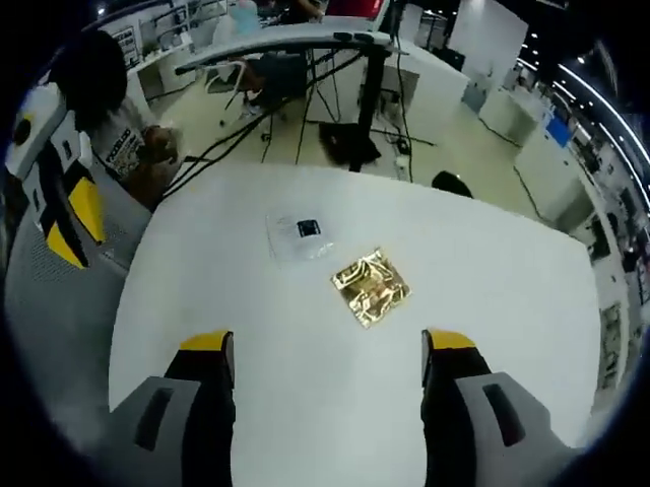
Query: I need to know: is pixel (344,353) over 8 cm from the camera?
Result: Yes.
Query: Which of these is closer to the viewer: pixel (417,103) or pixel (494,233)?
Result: It's pixel (494,233).
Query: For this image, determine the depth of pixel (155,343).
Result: That's 15 cm.
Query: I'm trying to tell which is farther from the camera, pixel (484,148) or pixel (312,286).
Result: It's pixel (484,148).
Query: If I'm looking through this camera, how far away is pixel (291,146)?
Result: 140 cm, roughly.
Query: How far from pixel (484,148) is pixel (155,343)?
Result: About 296 cm.
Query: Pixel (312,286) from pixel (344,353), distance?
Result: My estimate is 7 cm.
